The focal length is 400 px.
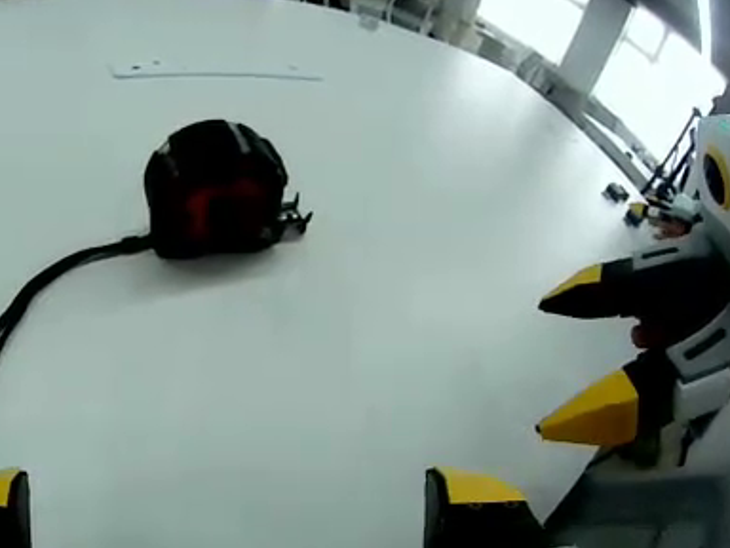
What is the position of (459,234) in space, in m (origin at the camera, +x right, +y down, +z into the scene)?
(0.099, -0.039, 0.410)

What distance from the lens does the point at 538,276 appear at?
438 mm

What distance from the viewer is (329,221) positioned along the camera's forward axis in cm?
33.3

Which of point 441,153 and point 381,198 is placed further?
point 441,153

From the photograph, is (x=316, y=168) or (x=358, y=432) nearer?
(x=358, y=432)

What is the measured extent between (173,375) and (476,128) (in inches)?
26.90

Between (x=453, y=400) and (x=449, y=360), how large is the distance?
0.03m

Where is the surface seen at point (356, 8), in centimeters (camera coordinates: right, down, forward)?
(8.3, -208.4, 273.4)

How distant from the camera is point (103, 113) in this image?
12.24 inches

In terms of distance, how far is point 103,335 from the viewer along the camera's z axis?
7.37 inches

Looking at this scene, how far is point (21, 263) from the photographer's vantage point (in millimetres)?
185

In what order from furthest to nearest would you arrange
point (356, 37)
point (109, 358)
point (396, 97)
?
point (356, 37) → point (396, 97) → point (109, 358)

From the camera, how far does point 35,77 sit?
31.1 centimetres

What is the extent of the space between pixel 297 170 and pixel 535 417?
300mm

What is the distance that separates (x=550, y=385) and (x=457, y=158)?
1.109 ft

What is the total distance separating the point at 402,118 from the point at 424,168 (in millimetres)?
131

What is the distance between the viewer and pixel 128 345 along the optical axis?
19.2 centimetres

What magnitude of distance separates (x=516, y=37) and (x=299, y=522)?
6.01m

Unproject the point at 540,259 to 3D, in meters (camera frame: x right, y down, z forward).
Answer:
(0.223, -0.018, 0.471)

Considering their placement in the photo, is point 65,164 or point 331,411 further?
point 65,164

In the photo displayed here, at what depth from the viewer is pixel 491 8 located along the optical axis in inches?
179.71

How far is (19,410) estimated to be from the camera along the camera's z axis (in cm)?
13.8

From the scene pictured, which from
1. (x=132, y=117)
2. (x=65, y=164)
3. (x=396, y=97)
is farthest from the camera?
(x=396, y=97)
